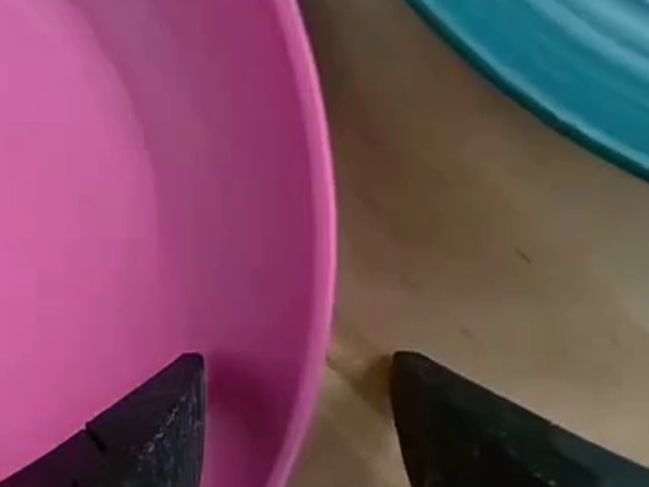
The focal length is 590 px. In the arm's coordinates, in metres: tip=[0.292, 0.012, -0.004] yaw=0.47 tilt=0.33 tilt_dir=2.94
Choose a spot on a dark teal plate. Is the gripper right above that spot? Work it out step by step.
Dark teal plate: at (642, 57)
Spot straight below the gripper: (308, 374)
Error right in the image ≈ 0.048 m
Error up in the image ≈ 0.053 m
Image right, in the arm's axes = (cos(yaw), sin(yaw)) = (cos(0.47), sin(0.47)) = (0.892, 0.453)
Image up, in the arm's axes = (-sin(yaw), cos(yaw)) = (-0.453, 0.892)
Move = error right × image right + error up × image up = 0.048 × (0.892, 0.453) + 0.053 × (-0.453, 0.892) = (0.019, 0.069) m
New position = tip + move = (0.292, 0.012) + (0.019, 0.069) = (0.311, 0.081) m
Length of the move = √(0.019² + 0.069²) = 0.072 m
Lined up (within 0.02 m)? 0.072 ≥ 0.02, so no
